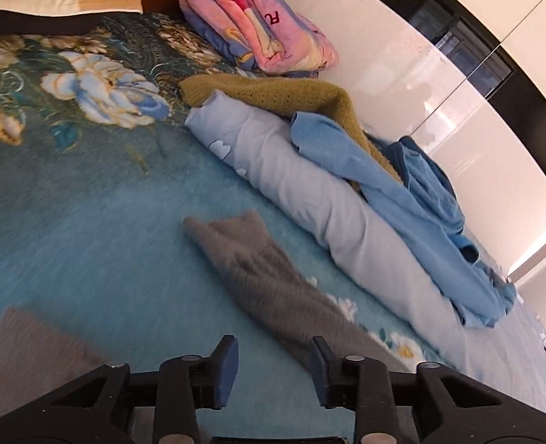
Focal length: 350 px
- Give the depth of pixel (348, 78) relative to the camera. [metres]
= 1.593
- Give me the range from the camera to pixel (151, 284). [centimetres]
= 24.4
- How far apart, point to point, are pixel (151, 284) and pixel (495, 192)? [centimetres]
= 186.9
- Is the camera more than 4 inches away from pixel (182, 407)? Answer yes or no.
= no
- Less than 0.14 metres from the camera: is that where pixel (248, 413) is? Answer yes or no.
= no
